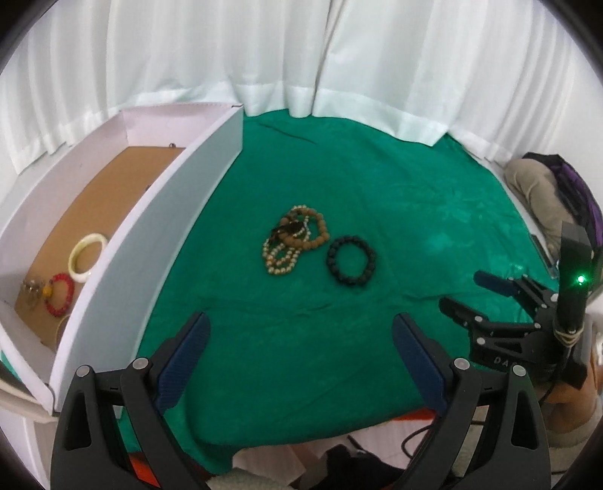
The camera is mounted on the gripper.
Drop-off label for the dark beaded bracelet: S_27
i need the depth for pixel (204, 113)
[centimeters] 35.1 cm or so.
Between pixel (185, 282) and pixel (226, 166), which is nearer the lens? Pixel (185, 282) is nearer.
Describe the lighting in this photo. The scene is evenly and brightly lit, with soft light around the pale curtains.
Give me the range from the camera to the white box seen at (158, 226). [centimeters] Roughly 20.2 cm from the viewpoint.
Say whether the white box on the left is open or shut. Open
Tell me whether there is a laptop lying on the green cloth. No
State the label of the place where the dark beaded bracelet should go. S_27
